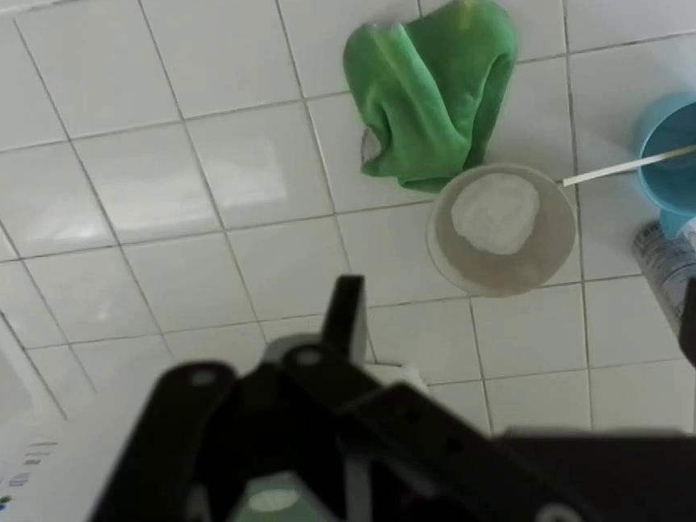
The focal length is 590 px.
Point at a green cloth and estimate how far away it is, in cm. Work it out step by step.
Pixel: (430, 67)
Edge pixels: (423, 16), (451, 177)
Span in the image = √((451 − 423)² + (177 − 16)²) = 163 px
True span ≈ 13.1 cm
Distance = focal length × true span / span in the image = 590 × 13.1 / 163 = 47.4 cm
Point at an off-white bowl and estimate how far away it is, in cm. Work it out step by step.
Pixel: (490, 275)
Edge pixels: (426, 230), (575, 230)
Span in the image = 575 − 426 = 149 px
True span ≈ 13.0 cm
Distance = focal length × true span / span in the image = 590 × 13.0 / 149 = 51.5 cm
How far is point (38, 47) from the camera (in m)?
0.506
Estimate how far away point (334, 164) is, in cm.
54.1
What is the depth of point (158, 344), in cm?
65.6
